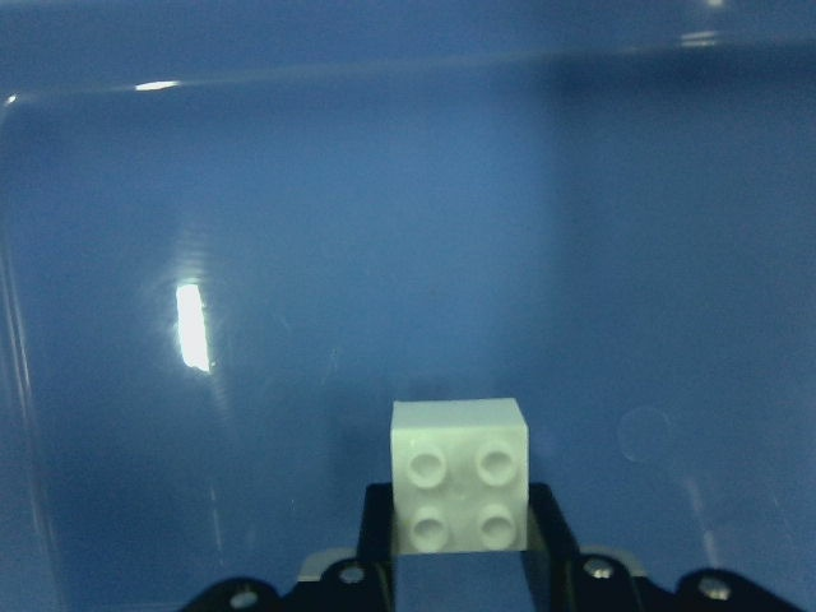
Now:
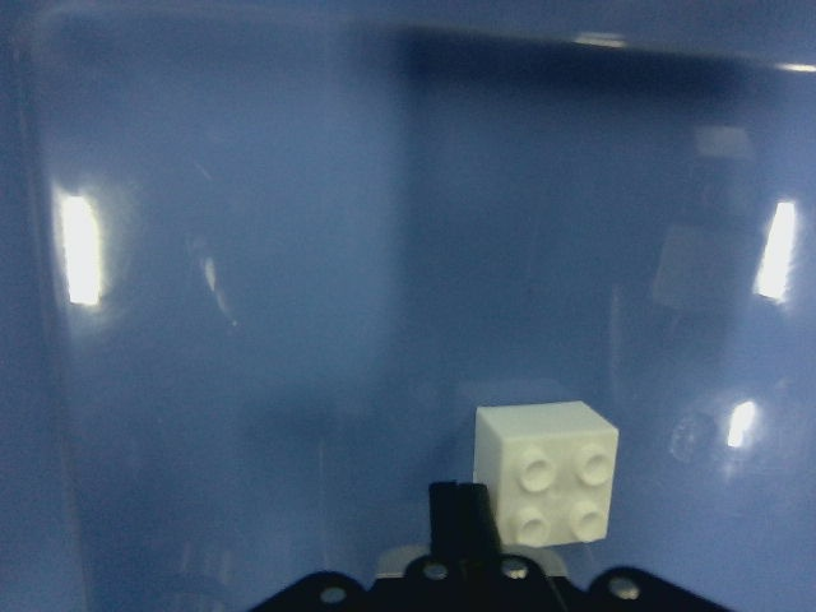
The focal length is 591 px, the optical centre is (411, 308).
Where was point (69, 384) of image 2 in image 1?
[28, 405]
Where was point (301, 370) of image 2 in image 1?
[220, 385]
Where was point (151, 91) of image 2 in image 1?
[74, 157]
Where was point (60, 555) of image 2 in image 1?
[30, 560]
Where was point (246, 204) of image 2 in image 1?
[158, 241]
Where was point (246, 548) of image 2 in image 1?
[189, 557]
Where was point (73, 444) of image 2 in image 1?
[34, 458]
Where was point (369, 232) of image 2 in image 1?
[266, 255]
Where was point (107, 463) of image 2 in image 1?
[63, 475]
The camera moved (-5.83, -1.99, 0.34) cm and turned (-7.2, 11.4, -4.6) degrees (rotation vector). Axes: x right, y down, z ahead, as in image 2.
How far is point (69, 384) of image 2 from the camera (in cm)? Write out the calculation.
In image 1: (28, 405)
Lens distortion: small
Corrected for the turn = (28, 405) rotated by (7.2, -11.4, 4.6) degrees = (-166, 299)
Shift in x = -166 - 69 = -235 px
Pixels from centre = -166 - 411 = -577 px
Depth = (focal length * move right - pixels from centre * move ahead) / shift = (591 * (-5.83) - (-577) * 0.34) / (-235) = (-3445.53 - (-196.18)) / (-235) = -3249.35 / (-235) = 13.8 cm
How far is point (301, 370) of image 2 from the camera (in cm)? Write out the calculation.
In image 1: (220, 385)
Lens distortion: small
Corrected for the turn = (220, 385) rotated by (7.2, -11.4, 4.6) degrees = (78, 292)
Shift in x = 78 - 301 = -223 px
Pixels from centre = 78 - 411 = -333 px
Depth = (focal length * move right - pixels from centre * move ahead) / shift = (591 * (-5.83) - (-333) * 0.34) / (-223) = (-3445.53 - (-113.22)) / (-223) = -3332.31 / (-223) = 14.9 cm
